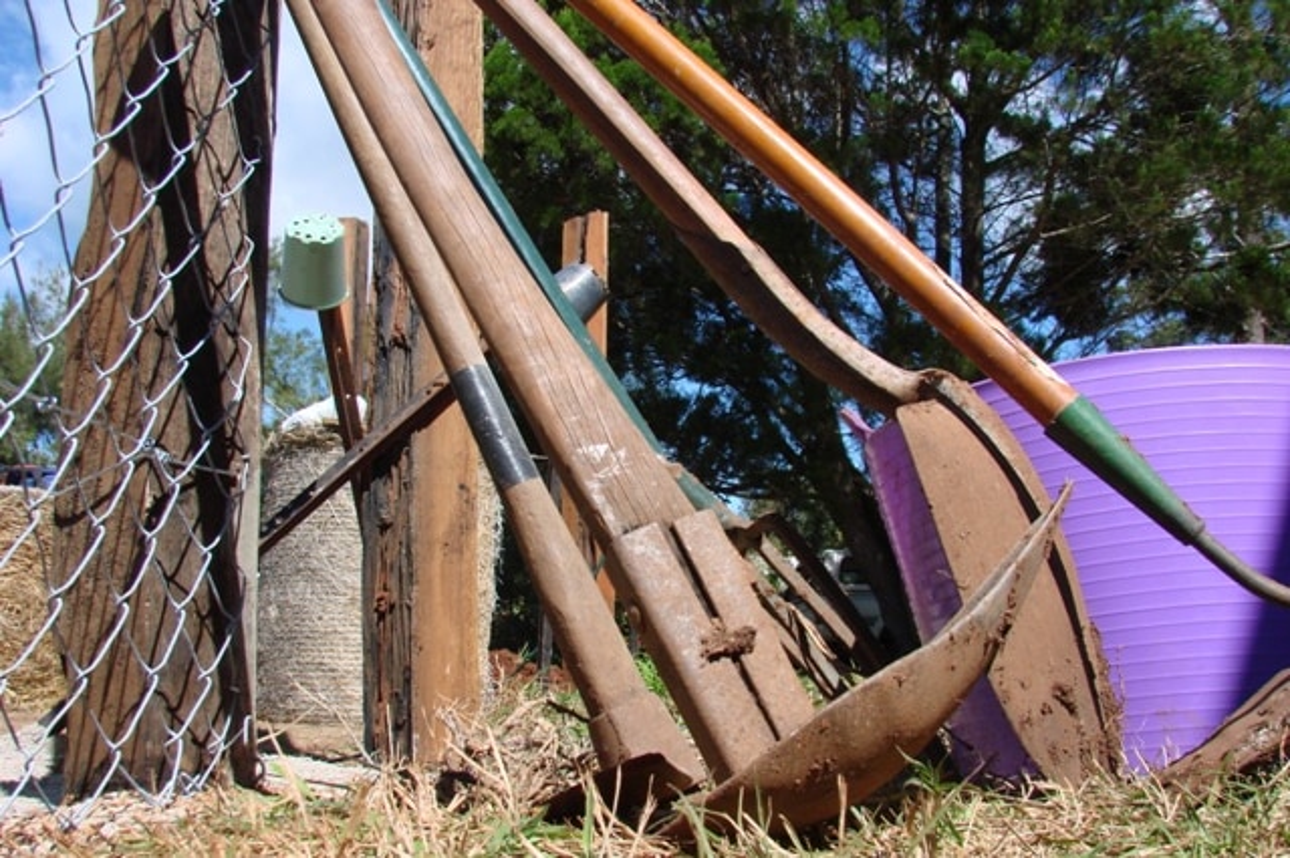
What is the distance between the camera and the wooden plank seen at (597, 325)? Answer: 462 cm
